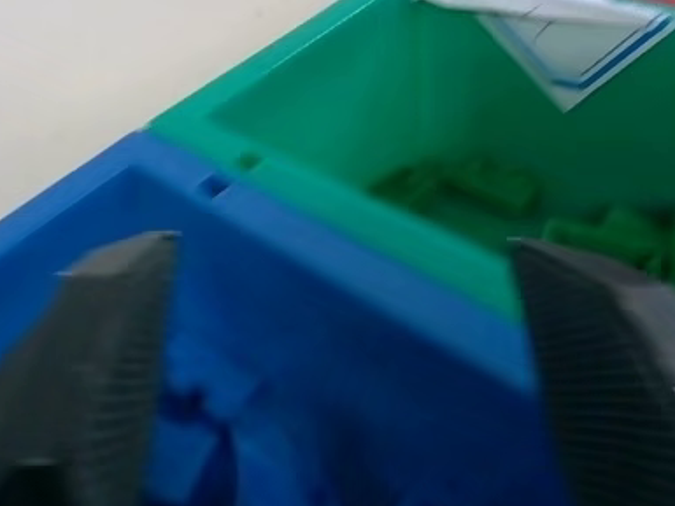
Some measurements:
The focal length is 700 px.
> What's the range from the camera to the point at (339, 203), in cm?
Roughly 14.3 cm.
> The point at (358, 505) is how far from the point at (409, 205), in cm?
Roughly 10.3 cm.
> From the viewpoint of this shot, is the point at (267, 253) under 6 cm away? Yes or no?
No.
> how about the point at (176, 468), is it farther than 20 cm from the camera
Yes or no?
No.
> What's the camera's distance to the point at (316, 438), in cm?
Roughly 15.9 cm.
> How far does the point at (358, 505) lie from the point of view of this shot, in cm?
Roughly 15.5 cm.
